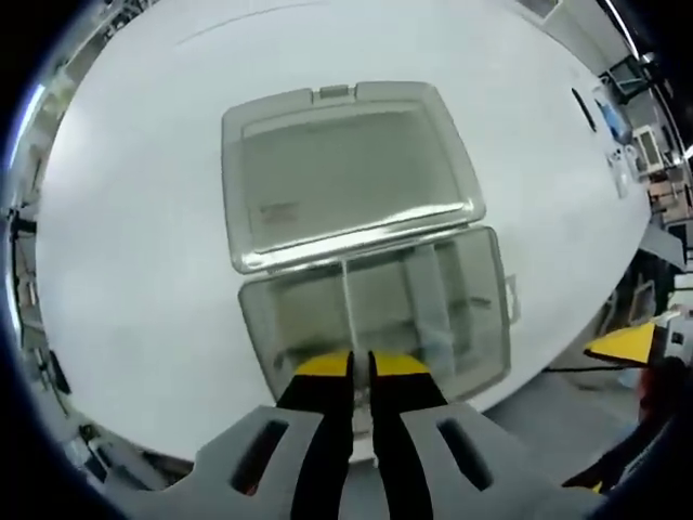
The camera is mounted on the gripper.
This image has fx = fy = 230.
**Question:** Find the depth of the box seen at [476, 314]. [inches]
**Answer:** Maybe 6.6 inches.

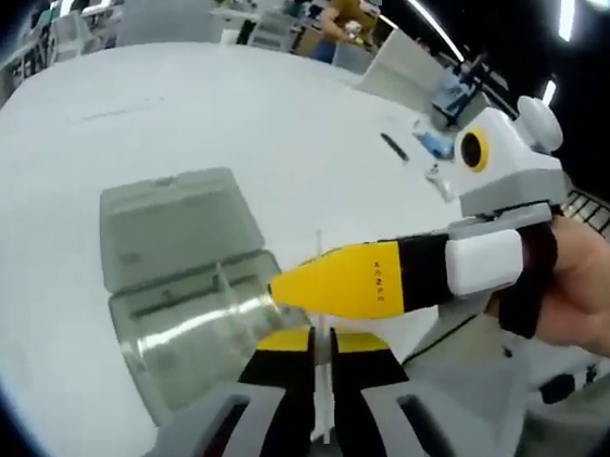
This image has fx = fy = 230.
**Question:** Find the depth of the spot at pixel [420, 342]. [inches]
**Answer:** Maybe 10.8 inches.

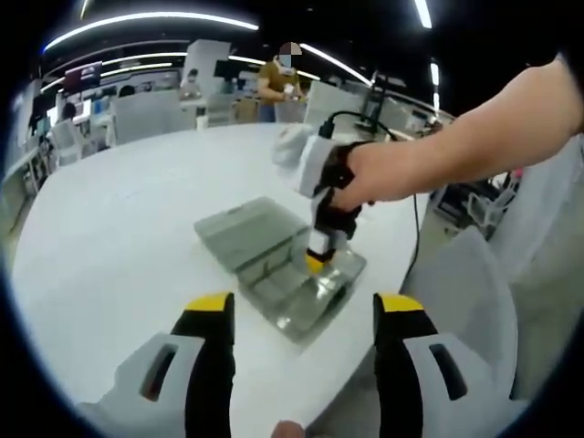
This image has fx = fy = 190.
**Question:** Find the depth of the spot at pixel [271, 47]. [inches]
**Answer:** Maybe 137.2 inches.

